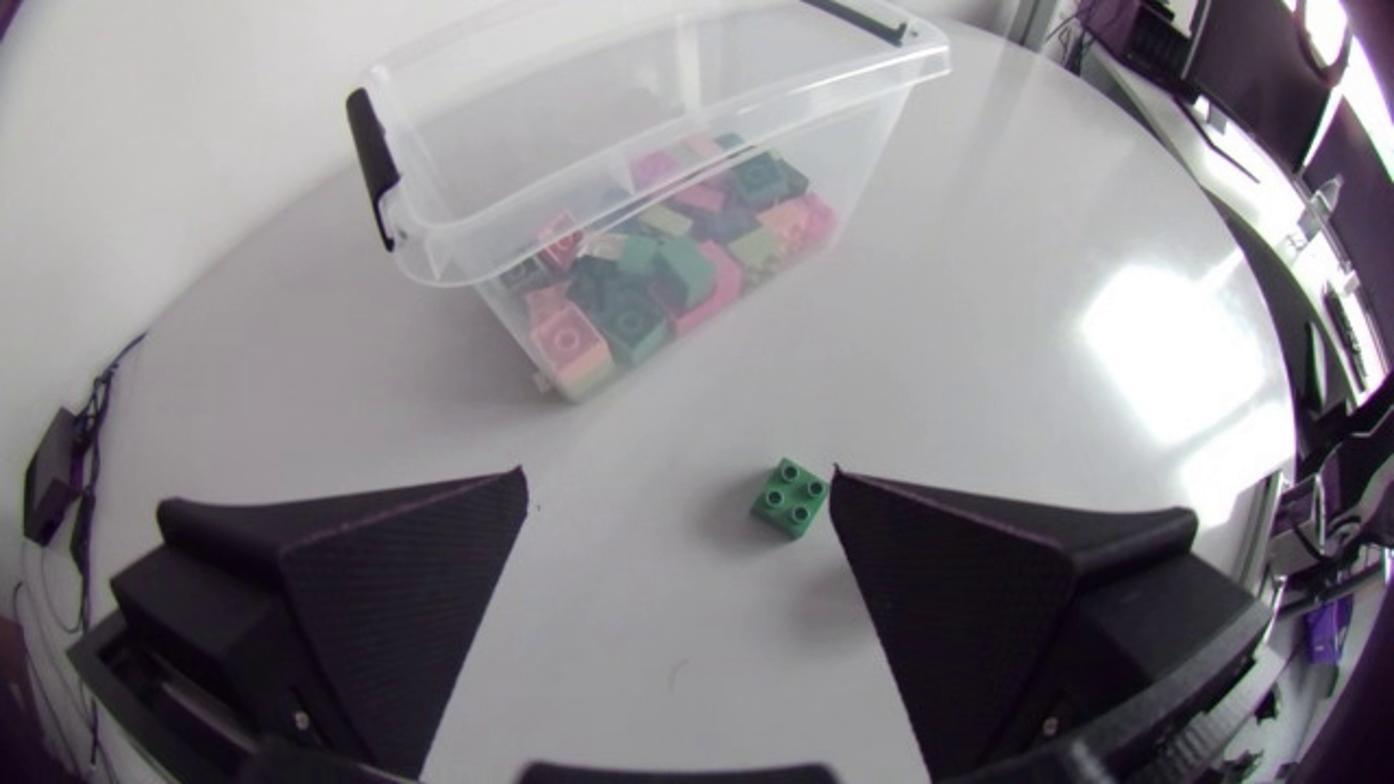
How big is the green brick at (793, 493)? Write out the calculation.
Physical size ~ 3.4 cm
Opposite edges: (773, 528), (807, 472)
Apparent size = sqrt((807 - 773)**2 + (528 - 472)**2) = 66 px
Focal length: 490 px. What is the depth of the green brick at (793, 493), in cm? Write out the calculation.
Depth = focal length * physical size / apparent size = 490 * 3.4 / 66 = 25.2 cm
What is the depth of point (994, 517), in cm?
5.5
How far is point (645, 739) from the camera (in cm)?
19.8
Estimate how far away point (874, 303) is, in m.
0.32
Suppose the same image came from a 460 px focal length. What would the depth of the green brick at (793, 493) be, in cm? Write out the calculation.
Depth = focal length * physical size / apparent size = 460 * 3.4 / 66 = 23.7 cm
